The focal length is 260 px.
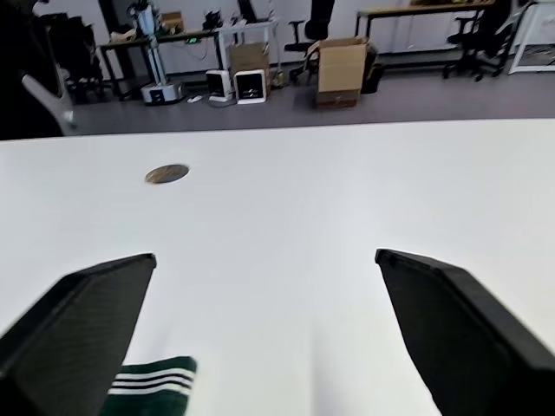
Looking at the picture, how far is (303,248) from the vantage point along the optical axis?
0.694 feet

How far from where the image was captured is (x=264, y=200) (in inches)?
10.49

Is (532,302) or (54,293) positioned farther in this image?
(532,302)

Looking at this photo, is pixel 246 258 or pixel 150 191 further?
pixel 150 191

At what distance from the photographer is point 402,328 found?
8.7 centimetres

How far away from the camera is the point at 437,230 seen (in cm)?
21.6

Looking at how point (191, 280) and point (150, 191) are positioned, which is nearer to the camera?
point (191, 280)

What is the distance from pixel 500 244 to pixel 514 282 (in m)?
0.036

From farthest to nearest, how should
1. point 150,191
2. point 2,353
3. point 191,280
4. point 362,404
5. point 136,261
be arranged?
point 150,191, point 191,280, point 362,404, point 136,261, point 2,353

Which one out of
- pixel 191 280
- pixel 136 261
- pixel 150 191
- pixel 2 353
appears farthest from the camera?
pixel 150 191

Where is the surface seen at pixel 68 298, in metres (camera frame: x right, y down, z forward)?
(-0.048, 0.016, 0.061)

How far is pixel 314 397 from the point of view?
0.132 meters

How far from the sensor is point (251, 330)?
162 mm

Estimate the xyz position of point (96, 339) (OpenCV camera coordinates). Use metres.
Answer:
(-0.045, 0.028, 0.067)

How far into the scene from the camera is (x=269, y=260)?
204 mm

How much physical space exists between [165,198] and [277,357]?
0.212 metres

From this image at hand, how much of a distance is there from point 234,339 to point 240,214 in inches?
4.87

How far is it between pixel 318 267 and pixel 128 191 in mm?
238

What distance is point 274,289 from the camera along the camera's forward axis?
18.3 centimetres

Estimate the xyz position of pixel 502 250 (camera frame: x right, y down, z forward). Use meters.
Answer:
(0.170, 0.016, 0.196)

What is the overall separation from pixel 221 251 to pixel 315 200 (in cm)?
10.5

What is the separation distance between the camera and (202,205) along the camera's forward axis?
270 mm
